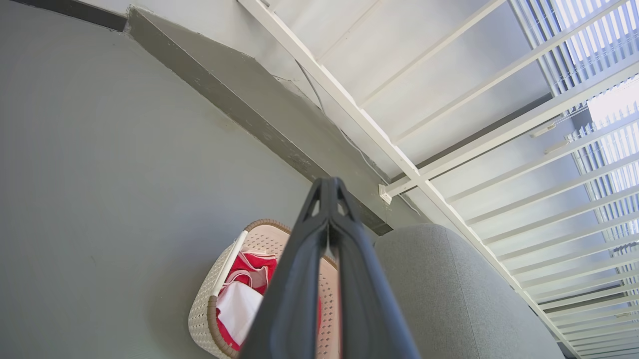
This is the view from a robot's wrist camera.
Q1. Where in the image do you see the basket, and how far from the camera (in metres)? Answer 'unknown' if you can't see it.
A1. x=205, y=311, 0.33 metres

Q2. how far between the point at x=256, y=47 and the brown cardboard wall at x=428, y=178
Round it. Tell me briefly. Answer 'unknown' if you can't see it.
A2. unknown

